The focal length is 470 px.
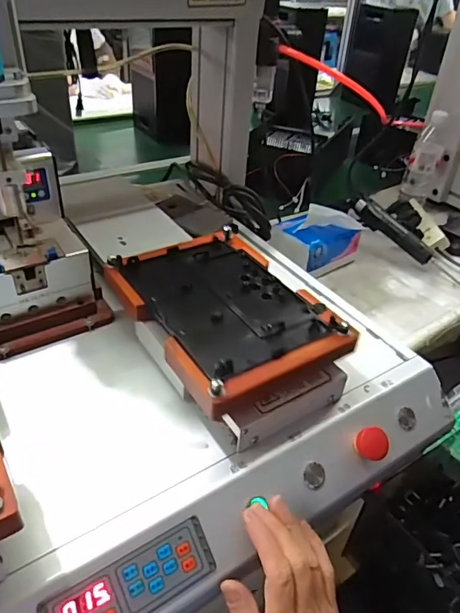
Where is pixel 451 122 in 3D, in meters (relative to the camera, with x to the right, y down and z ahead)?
(0.446, -0.371, 0.956)

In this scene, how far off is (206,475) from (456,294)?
2.122 feet

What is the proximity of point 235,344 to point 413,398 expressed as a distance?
197 mm

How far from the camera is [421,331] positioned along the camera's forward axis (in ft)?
2.490

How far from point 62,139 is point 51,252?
834mm

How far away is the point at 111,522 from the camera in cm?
34.7

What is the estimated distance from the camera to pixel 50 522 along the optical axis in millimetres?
339

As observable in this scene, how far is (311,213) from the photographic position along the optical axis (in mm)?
801

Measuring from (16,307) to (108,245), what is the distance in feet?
0.481

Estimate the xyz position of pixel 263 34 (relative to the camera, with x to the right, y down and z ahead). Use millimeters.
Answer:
(43, -351, 613)

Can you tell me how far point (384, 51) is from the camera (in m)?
1.767

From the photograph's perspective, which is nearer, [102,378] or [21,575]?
[21,575]

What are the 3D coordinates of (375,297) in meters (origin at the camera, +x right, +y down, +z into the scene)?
(0.250, -0.016, 0.816)

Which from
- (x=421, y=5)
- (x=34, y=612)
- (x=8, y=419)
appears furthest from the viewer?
(x=421, y=5)

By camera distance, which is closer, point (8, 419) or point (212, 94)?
point (8, 419)

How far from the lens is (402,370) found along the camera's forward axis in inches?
19.09

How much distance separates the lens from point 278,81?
150.5 cm

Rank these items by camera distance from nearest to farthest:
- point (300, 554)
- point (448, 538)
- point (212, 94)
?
1. point (300, 554)
2. point (448, 538)
3. point (212, 94)

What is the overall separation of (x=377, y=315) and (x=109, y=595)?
1.927 feet

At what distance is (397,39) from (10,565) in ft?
6.459

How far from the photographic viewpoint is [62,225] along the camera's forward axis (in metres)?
0.511

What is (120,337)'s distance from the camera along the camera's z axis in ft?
1.629

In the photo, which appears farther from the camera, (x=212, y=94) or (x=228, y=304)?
(x=212, y=94)
